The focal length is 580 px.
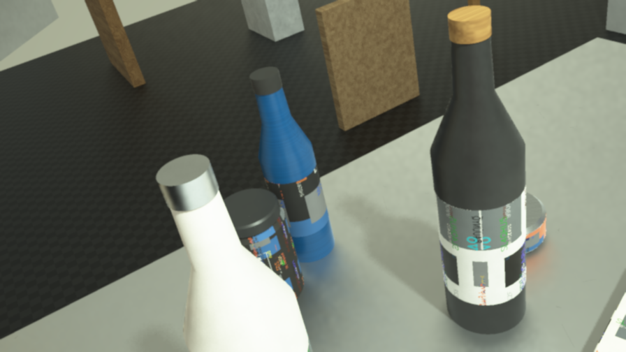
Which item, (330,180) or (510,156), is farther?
(330,180)

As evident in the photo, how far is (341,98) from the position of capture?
2.452 m

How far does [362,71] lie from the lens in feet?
8.038

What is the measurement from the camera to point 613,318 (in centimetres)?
50.5

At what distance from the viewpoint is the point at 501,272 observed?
20.06 inches

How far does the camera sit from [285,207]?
646 millimetres

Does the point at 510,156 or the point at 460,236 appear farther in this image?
the point at 460,236

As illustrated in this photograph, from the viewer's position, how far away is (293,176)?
621 mm

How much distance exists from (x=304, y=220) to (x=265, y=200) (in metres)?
0.074

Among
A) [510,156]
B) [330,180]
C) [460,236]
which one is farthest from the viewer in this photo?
[330,180]

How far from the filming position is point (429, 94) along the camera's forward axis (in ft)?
8.716

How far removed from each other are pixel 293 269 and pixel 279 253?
0.034 m

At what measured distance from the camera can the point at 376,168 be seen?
82.2cm

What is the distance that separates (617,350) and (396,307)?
206 mm

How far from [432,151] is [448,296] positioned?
16.2cm

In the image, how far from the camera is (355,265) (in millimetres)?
667

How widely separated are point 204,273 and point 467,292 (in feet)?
0.934

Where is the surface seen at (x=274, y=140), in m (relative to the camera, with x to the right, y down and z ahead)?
(-0.040, -0.037, 0.607)

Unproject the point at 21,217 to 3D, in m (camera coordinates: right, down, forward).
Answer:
(-1.243, 0.177, 2.490)

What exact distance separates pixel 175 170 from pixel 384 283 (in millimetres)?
371

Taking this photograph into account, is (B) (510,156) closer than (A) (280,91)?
Yes

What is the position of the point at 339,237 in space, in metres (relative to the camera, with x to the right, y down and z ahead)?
(0.033, 0.075, 0.715)

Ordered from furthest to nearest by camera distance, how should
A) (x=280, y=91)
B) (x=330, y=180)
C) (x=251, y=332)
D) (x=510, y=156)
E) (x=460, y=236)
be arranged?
(x=330, y=180) > (x=280, y=91) > (x=460, y=236) > (x=510, y=156) > (x=251, y=332)
